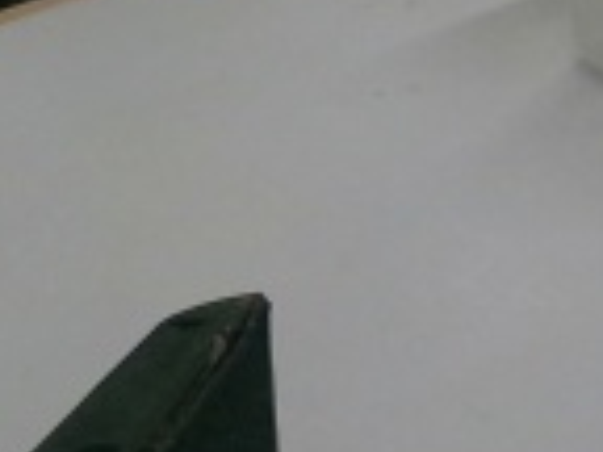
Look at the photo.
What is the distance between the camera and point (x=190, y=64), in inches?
About 15 in.
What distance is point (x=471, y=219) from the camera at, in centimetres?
About 28 cm.
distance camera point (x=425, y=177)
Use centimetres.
About 30 cm.
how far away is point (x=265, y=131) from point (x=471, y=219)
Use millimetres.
About 94 mm.
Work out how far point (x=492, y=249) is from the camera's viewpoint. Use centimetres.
About 27 cm.
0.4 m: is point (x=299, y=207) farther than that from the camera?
No.
